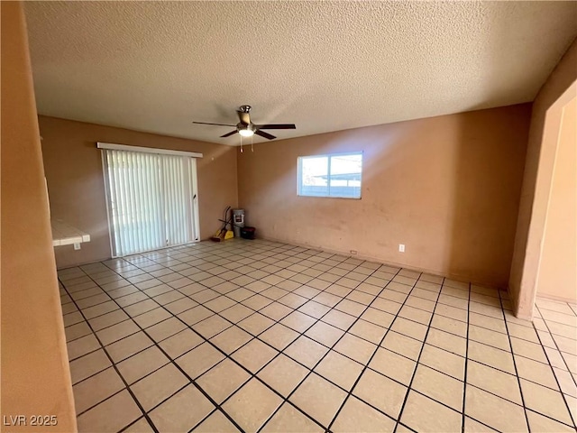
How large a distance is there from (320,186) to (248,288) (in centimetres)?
247

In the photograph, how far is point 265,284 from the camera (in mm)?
3035

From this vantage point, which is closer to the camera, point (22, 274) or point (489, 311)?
point (22, 274)

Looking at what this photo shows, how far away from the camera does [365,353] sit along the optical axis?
5.99ft

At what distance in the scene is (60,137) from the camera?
3451mm

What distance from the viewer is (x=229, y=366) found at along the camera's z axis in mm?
1685

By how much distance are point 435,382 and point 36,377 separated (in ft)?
6.89

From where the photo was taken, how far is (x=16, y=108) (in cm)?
77

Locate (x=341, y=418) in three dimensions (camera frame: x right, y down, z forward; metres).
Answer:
(0.30, 1.14, 1.32)

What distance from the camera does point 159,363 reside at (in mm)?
1701

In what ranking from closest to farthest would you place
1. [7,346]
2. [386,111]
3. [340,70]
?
[7,346]
[340,70]
[386,111]

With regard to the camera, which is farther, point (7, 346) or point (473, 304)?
point (473, 304)

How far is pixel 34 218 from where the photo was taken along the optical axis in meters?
0.81

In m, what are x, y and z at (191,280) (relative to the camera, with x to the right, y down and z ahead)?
(-1.31, 0.86, 3.16)

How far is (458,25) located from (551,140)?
148cm

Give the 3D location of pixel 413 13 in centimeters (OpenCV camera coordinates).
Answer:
(72, -116, 133)

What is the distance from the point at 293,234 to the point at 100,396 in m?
3.84

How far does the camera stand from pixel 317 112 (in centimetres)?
310

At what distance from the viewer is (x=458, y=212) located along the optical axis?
313 centimetres

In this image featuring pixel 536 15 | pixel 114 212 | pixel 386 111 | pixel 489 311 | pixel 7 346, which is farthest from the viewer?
pixel 114 212

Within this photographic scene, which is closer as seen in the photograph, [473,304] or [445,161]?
[473,304]

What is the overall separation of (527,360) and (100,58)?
13.1 feet

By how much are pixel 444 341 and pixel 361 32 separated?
243 cm
